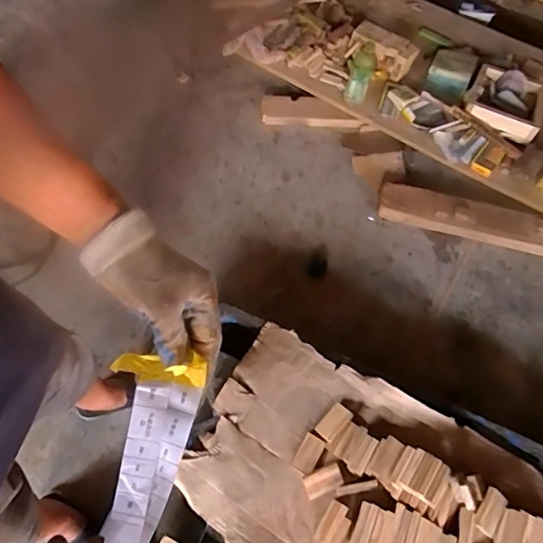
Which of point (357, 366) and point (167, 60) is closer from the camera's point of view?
point (357, 366)

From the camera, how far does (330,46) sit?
1560 mm

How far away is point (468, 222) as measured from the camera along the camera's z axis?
145.4cm

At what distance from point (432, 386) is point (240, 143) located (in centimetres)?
95.2

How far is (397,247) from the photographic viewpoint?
1.46 metres

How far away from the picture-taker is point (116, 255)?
0.40 meters

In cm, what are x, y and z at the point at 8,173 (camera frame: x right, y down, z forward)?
(-21.0, -7.8, 37.1)

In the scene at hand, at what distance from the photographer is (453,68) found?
61.77 inches

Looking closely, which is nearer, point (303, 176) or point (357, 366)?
point (357, 366)

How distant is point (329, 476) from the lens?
1062 mm

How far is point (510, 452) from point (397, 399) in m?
0.26

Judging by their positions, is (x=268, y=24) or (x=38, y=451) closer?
(x=38, y=451)

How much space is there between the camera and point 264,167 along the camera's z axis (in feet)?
5.21

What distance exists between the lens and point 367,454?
106.1cm

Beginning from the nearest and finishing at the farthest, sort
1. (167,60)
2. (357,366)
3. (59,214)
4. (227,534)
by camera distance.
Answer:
1. (59,214)
2. (227,534)
3. (357,366)
4. (167,60)

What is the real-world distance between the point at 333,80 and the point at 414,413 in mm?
1037

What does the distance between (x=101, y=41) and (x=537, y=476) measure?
1.98m

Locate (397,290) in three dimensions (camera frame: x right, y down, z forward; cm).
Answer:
(36.1, 5.1, 142.6)

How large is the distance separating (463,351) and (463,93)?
0.79m

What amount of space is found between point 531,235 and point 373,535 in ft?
3.02

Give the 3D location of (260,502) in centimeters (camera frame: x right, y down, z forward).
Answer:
(-2.6, 48.1, 104.4)

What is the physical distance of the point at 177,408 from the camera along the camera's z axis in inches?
16.75

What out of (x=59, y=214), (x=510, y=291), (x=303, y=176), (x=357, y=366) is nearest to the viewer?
(x=59, y=214)
